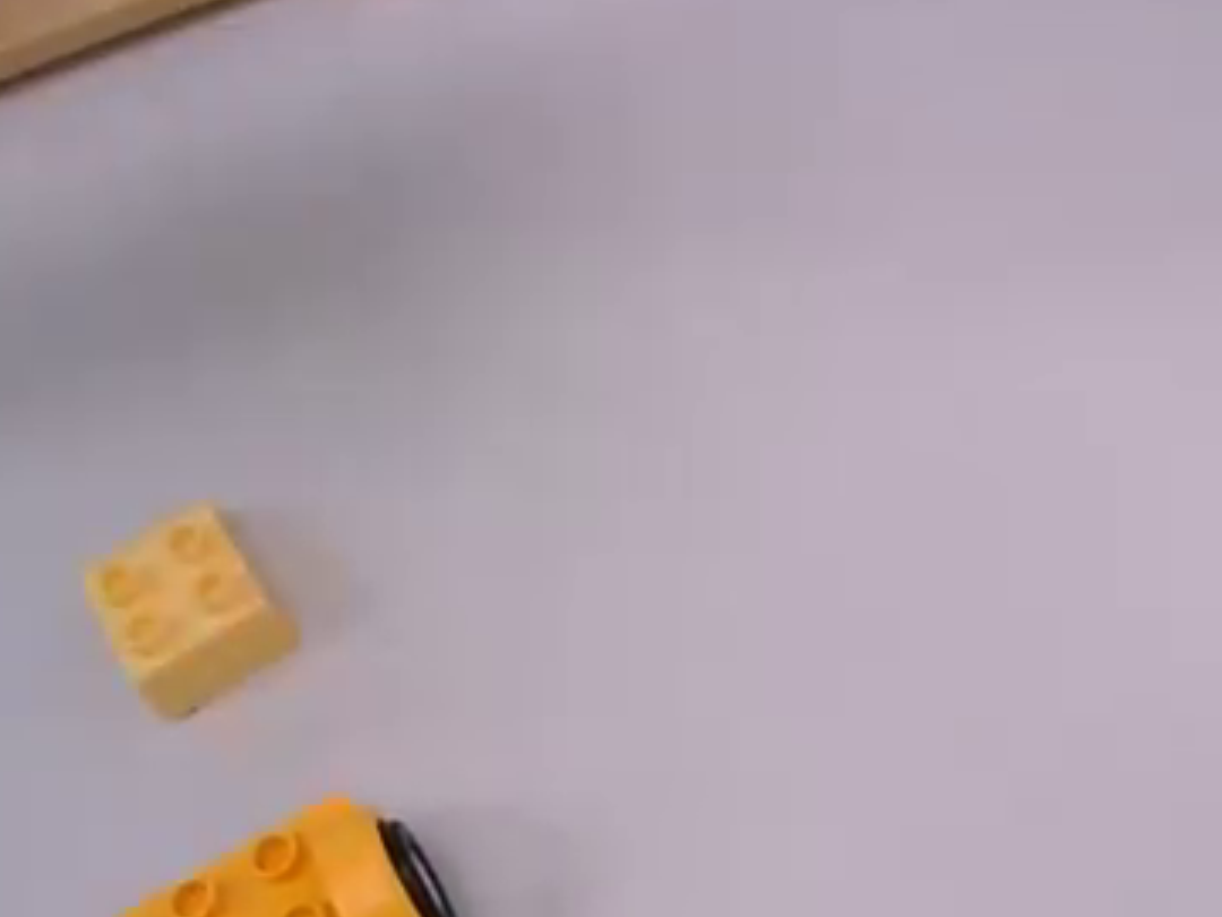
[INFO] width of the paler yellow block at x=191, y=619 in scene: 3 cm
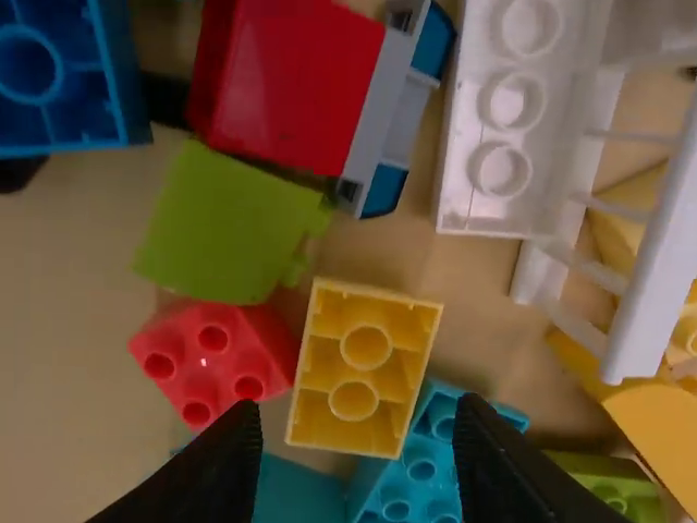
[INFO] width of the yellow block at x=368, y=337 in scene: 3 cm
